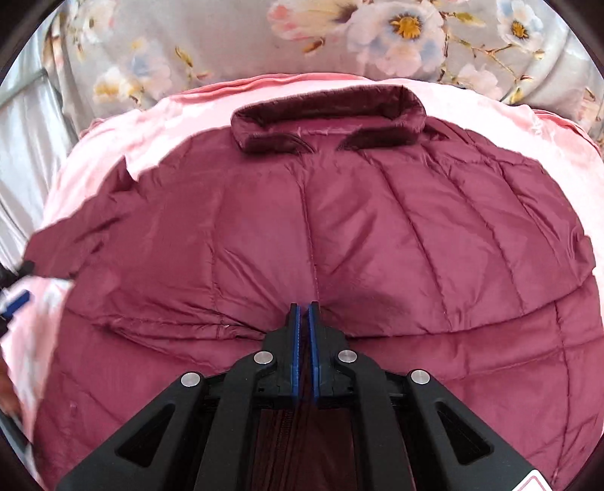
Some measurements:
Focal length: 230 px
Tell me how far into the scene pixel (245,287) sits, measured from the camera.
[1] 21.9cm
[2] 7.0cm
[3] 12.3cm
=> 3
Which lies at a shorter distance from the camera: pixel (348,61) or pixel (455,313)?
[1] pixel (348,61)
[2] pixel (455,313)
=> 2
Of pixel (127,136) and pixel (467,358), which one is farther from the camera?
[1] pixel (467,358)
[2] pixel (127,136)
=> 2
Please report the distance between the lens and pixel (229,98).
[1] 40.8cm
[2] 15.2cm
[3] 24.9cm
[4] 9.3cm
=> 1
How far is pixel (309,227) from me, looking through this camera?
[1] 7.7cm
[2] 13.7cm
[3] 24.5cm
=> 2
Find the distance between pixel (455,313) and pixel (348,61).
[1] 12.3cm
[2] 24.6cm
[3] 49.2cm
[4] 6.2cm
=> 3
